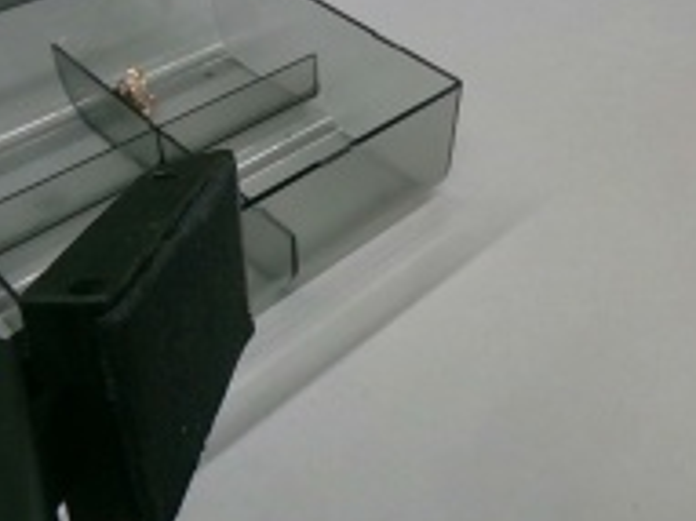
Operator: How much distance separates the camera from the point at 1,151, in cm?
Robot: 25.9cm.
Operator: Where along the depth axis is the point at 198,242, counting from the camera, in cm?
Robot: 9.4cm.
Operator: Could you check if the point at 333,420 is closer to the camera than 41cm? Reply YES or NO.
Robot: YES.
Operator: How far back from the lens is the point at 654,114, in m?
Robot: 0.280m.
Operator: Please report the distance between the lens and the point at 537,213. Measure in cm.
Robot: 24.3cm.
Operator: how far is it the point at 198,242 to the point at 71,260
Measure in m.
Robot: 0.015m.
